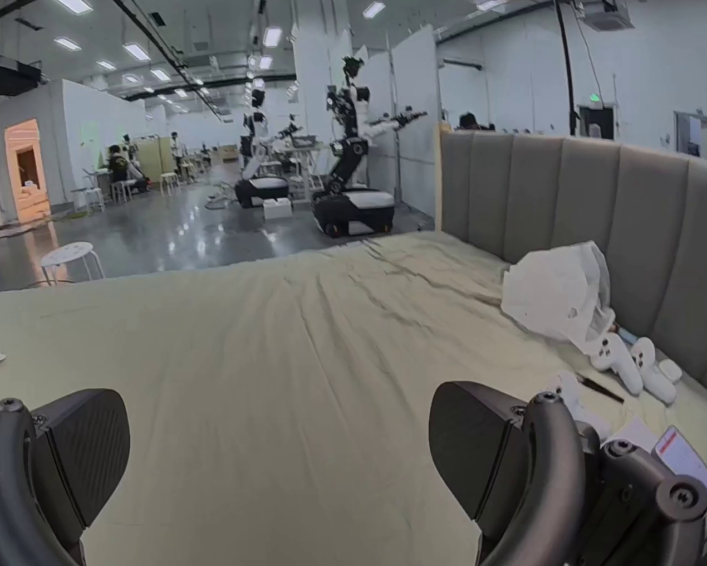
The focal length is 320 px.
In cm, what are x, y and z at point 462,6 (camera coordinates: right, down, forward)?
(297.5, -610.4, 524.8)

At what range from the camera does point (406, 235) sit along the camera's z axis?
1.121m

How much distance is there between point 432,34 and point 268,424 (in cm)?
287.8

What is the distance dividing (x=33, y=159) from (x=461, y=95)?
1056.3cm

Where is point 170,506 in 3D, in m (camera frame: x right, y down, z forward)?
(-0.186, 0.266, 0.263)

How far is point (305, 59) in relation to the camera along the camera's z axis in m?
4.798

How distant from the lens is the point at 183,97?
541.4 centimetres

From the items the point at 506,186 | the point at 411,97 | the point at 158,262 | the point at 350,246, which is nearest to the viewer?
the point at 506,186

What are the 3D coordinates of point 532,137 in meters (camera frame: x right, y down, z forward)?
(0.475, -0.340, 0.680)

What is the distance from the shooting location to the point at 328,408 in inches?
17.16

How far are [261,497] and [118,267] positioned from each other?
9.009ft

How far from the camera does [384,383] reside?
1.590 feet

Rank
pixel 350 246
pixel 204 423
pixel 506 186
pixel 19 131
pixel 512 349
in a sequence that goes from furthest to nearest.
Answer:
pixel 19 131
pixel 350 246
pixel 506 186
pixel 512 349
pixel 204 423

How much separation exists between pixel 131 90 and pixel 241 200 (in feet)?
16.239

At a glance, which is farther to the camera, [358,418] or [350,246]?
[350,246]

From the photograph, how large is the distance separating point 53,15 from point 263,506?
25.582ft

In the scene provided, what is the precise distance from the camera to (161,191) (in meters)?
5.410

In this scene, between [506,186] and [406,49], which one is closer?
[506,186]

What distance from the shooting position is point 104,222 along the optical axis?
366.1 centimetres

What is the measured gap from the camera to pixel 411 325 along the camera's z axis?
0.624 meters

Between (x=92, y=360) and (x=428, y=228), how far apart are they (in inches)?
105.55

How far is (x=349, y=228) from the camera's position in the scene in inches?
103.88

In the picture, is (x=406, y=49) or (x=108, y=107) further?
(x=108, y=107)
